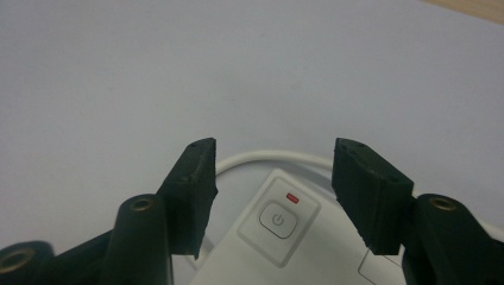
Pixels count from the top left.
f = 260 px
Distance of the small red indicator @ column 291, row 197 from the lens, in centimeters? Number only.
13.4
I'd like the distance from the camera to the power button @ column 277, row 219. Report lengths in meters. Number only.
0.129
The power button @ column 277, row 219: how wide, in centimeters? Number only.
1.7
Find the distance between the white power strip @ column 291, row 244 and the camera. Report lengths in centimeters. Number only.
12.4
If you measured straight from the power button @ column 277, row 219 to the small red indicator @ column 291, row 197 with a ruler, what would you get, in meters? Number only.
0.013
